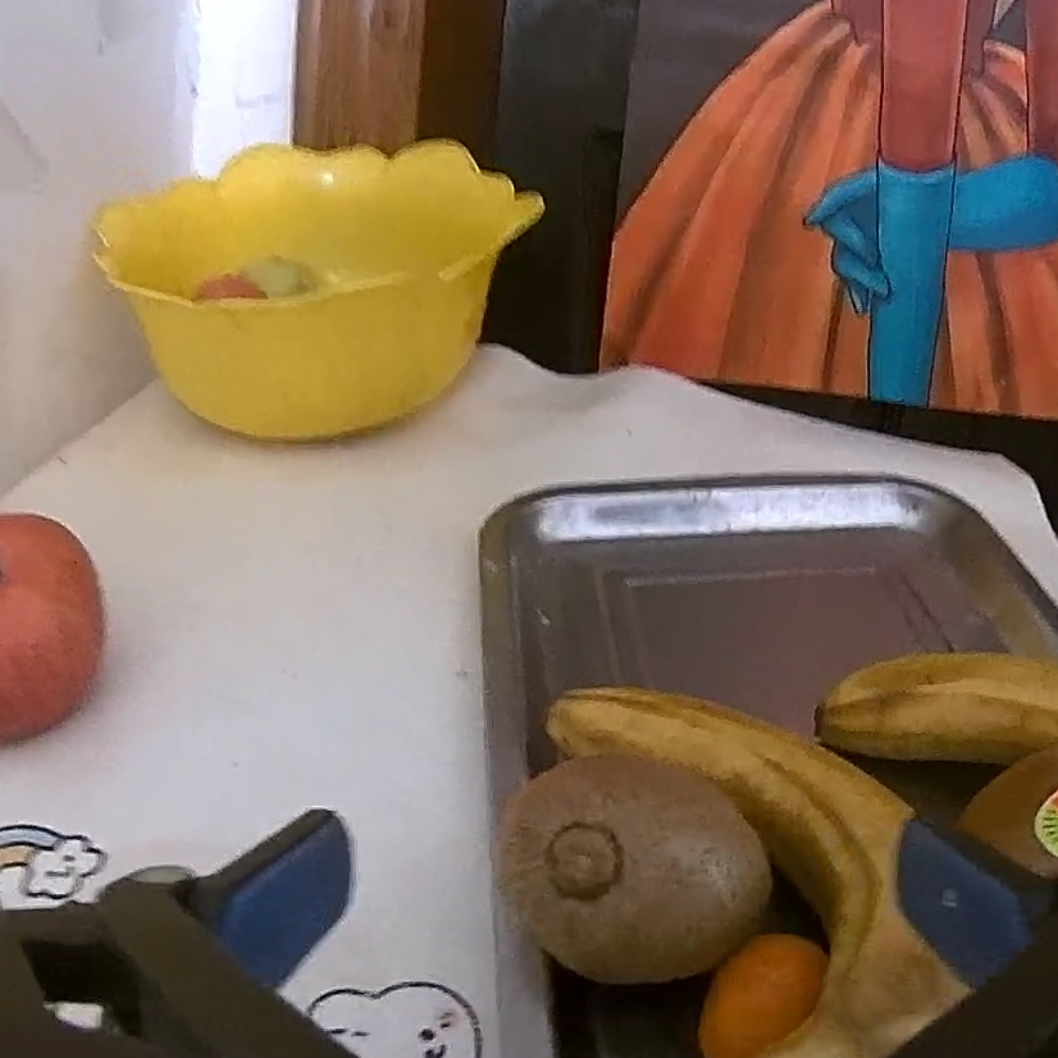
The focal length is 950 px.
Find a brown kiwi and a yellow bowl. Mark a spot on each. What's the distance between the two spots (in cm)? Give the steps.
Brown kiwi: pixel (628, 863), depth ≈ 17.3 cm
Yellow bowl: pixel (400, 238), depth ≈ 49.4 cm
Difference in the image plane ≈ 27.8 cm
Depth difference = 49.4 − 17.3 = 32.1 cm
Total distance = √(difference in the image plane² + depth difference²) = √(27.8² + 32.1²) = 42.5 cm
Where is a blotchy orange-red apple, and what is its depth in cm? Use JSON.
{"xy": [1, 609], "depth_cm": 22.2}
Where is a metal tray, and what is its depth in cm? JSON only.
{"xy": [734, 591], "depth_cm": 35.1}
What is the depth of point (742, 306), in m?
0.787
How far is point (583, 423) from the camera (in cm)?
47.9
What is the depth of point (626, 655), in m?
0.316
